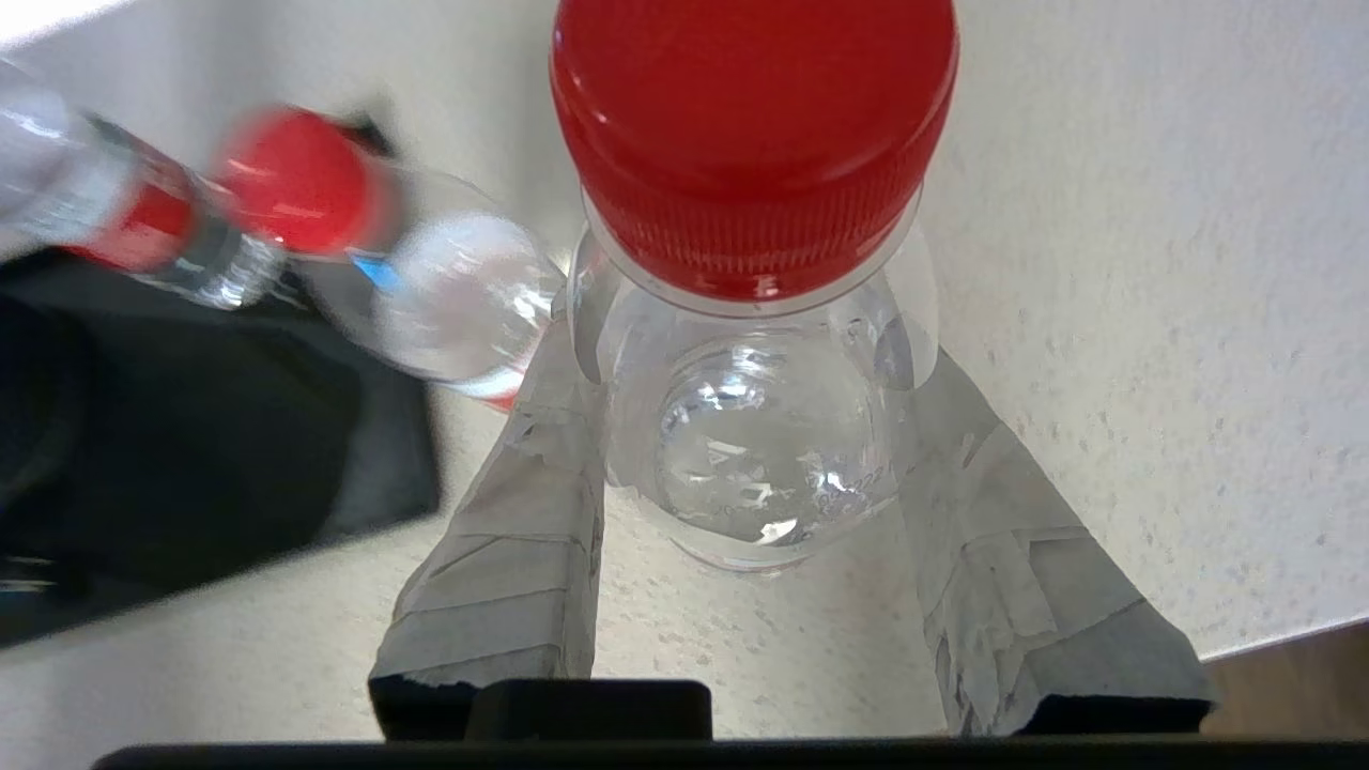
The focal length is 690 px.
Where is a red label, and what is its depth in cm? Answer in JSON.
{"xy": [116, 247], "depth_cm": 32.0}
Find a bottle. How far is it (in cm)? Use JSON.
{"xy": [102, 196], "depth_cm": 30.4}
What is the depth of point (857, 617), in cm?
28.1
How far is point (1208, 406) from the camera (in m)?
0.286
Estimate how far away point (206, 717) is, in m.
0.341
